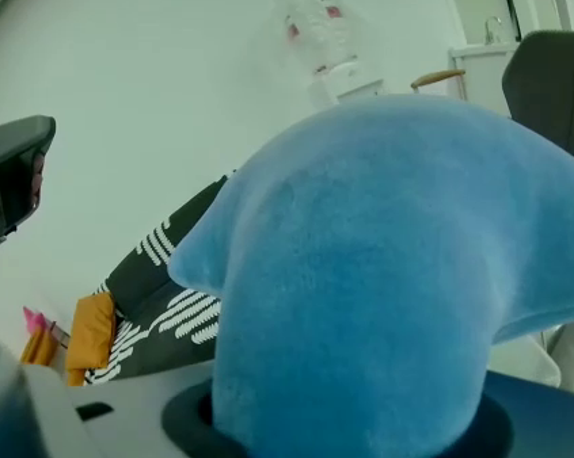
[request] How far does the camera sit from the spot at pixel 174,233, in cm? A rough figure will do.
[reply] roughly 113 cm
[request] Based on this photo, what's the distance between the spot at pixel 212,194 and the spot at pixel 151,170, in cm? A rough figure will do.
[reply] roughly 37 cm
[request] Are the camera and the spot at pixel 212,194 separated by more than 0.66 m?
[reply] yes
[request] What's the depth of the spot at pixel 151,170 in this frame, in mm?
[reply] roughly 1054 mm
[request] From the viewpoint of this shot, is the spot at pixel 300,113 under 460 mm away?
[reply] no
